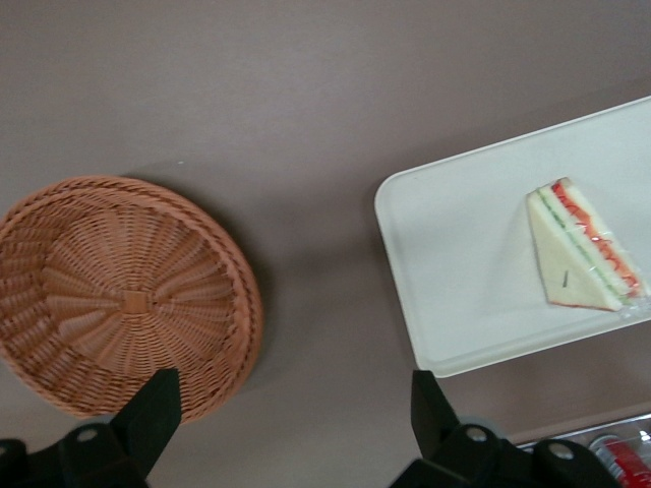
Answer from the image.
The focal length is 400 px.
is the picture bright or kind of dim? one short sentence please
it's a bit dim, with soft shadows on the table.
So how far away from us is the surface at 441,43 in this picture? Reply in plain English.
From the viewpoint of this photo, the surface at 441,43 is 39.6 cm away.
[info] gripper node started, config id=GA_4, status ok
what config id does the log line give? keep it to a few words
GA_4
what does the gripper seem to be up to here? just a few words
probably moving food between containers
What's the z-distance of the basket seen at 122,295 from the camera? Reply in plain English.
The camera sees the basket seen at 122,295 at a depth of 44.9 cm.
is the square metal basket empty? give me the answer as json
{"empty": true, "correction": "the basket is round and woven wicker, not square metal"}
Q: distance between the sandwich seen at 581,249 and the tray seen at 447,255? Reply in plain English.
The direct distance between the sandwich seen at 581,249 and the tray seen at 447,255 works out to 13.3 cm.
